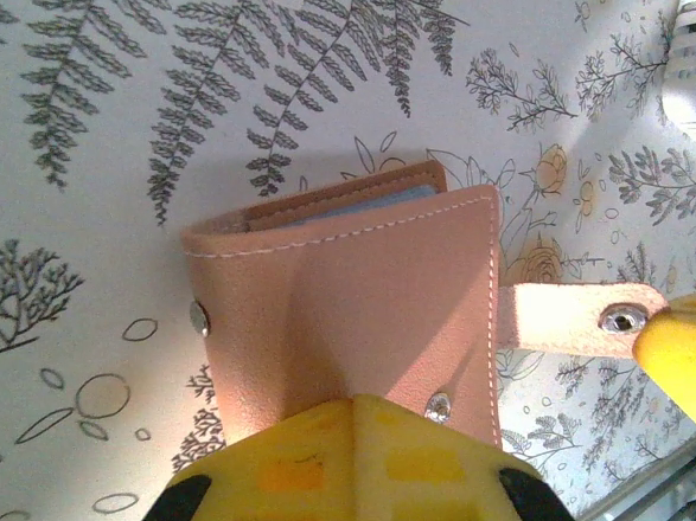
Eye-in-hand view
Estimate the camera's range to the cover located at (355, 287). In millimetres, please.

90 millimetres

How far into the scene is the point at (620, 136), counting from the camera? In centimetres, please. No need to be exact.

19 centimetres

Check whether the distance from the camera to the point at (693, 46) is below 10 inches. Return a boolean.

true

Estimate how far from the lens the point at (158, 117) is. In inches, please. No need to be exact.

3 inches

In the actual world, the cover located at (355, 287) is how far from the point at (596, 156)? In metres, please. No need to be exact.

0.14 metres

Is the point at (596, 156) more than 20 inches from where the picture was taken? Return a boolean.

false

